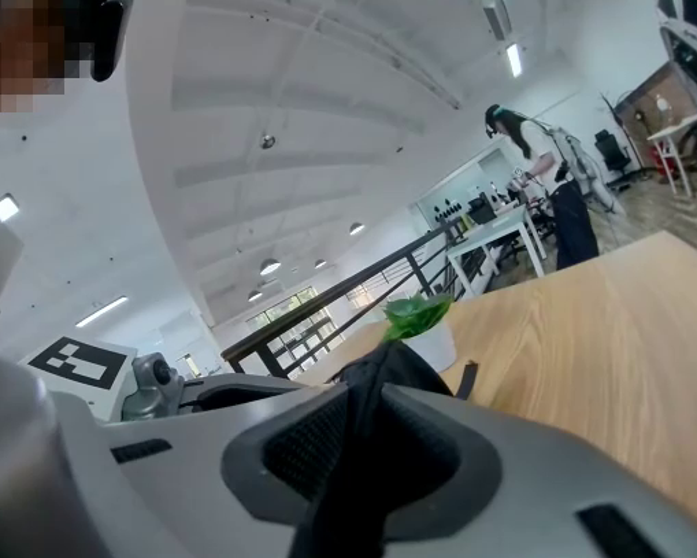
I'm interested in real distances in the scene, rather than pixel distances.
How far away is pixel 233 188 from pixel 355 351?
407.2cm

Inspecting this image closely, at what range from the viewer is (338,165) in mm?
4638

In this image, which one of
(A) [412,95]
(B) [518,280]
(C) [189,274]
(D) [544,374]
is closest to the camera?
(D) [544,374]

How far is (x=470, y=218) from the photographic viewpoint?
2.878 meters

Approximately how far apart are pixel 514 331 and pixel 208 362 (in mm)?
5943

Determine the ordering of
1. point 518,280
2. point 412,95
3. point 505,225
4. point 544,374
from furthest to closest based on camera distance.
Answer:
point 412,95 → point 518,280 → point 505,225 → point 544,374

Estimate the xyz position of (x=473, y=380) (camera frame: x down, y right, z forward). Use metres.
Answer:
(0.166, 0.202, 0.282)

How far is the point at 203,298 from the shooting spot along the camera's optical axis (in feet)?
11.557

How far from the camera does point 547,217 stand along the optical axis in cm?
213.5

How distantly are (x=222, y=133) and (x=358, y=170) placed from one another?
3.675m

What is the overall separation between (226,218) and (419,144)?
536.3cm

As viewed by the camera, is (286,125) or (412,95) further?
(412,95)

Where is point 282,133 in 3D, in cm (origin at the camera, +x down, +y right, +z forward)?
(-240.5, -111.7, 298.4)

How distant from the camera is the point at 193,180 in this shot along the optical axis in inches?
110.71

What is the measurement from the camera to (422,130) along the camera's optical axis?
4728 mm

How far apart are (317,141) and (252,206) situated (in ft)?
6.524

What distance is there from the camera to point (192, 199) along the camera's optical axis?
313.7cm

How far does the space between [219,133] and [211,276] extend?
3.961 m

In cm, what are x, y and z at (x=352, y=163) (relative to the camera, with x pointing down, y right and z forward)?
(-291.5, 7.6, 486.4)

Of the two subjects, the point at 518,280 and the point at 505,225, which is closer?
the point at 505,225

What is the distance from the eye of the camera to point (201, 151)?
2.437 metres

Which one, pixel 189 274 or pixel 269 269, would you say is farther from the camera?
pixel 269 269

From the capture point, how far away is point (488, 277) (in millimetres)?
2456
